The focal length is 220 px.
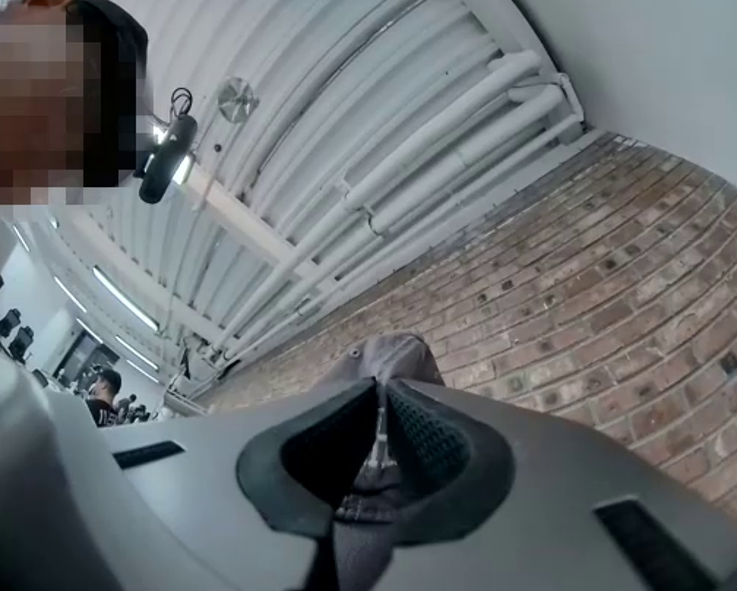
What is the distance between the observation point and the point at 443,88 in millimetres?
806

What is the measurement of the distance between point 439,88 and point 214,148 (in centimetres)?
143.9

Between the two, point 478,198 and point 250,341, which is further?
point 250,341

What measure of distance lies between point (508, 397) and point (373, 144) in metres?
1.286

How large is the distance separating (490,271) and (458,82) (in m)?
1.014

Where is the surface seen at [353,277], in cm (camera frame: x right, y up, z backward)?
(-8.7, 10.2, -123.5)

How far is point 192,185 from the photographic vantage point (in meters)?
1.075

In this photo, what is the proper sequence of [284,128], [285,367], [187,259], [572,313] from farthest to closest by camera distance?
[187,259]
[285,367]
[284,128]
[572,313]

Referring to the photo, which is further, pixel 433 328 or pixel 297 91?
pixel 297 91

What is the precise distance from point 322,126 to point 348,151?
0.209 meters

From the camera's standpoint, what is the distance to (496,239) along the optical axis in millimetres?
761

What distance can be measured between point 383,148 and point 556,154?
900mm

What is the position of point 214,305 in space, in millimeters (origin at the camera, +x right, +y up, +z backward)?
(-1835, -148, -2345)

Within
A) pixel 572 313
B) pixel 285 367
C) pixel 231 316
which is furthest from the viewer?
pixel 231 316

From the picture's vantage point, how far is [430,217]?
929 mm

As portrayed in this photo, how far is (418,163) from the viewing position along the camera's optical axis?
1.029m

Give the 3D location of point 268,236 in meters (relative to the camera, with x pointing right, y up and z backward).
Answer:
(-0.726, 0.414, -1.472)

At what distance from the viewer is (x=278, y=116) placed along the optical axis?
0.972m

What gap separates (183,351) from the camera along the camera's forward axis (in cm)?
261.9

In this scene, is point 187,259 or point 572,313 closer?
point 572,313

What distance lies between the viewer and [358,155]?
1109 millimetres

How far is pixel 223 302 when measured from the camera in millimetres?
2266

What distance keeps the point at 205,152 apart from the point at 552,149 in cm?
205.6
